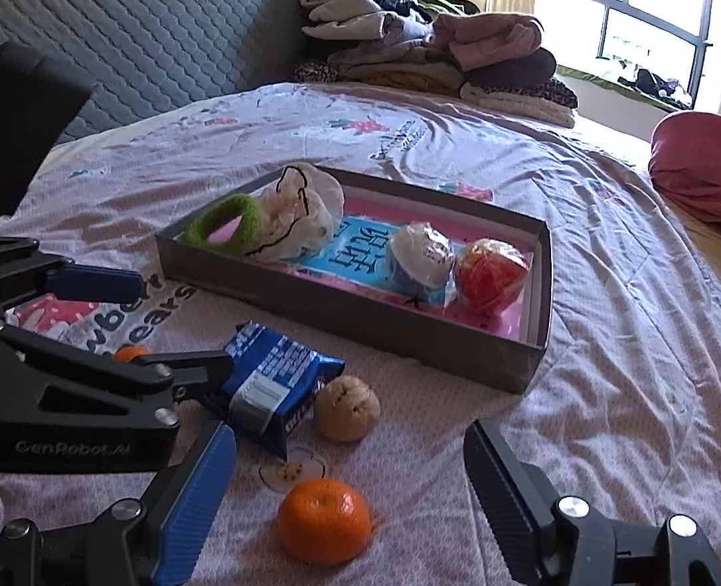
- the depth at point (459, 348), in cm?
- around 24.0 cm
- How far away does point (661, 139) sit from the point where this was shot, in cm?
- around 69.8 cm
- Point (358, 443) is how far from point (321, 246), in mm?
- around 181 mm
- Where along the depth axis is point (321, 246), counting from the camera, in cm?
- around 33.6 cm
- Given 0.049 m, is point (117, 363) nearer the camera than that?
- no
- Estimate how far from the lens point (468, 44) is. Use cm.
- around 110.9 cm
